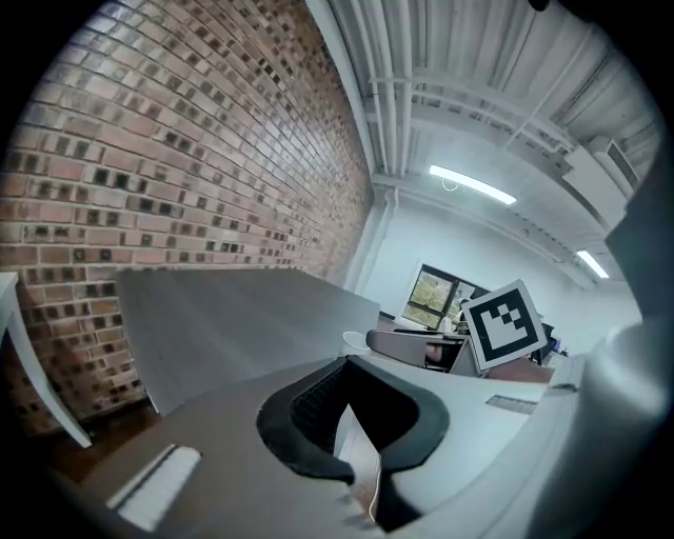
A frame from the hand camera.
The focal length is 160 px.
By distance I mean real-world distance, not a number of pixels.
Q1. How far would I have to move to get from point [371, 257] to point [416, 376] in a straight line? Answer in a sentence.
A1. distance from point [371, 257] to point [416, 376] is roughly 3.04 m

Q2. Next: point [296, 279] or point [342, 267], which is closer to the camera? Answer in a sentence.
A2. Of point [296, 279] and point [342, 267], nearest the camera position is point [296, 279].

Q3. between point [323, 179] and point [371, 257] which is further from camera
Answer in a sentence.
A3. Between point [323, 179] and point [371, 257], the more distant from the lens is point [371, 257].

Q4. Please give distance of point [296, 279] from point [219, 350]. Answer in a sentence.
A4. A straight line from point [296, 279] to point [219, 350] would be 0.79 m long.

